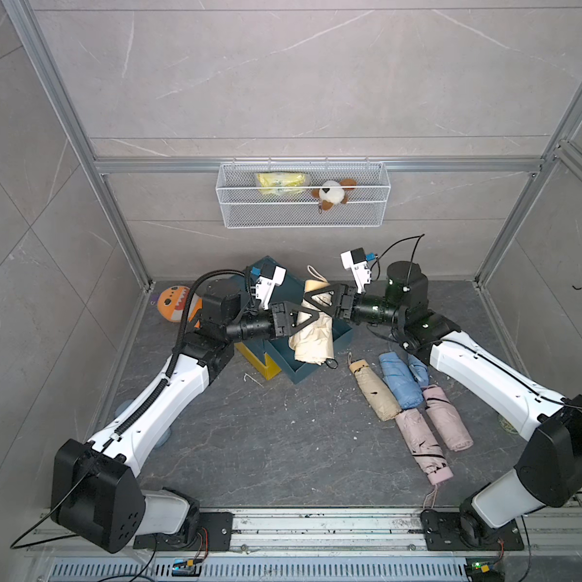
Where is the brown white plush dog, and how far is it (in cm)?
(331, 192), 87.1 cm
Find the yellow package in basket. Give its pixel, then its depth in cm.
(268, 182), 85.4 cm
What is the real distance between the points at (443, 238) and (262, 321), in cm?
77.6
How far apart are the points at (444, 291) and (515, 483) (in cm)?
77.1
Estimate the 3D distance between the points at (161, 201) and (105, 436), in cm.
78.7
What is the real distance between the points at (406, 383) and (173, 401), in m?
0.637
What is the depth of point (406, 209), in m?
1.057
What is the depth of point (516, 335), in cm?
110.6
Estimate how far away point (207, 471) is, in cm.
83.7
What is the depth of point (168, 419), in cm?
49.9
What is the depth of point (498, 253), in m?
1.155
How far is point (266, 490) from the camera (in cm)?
80.9
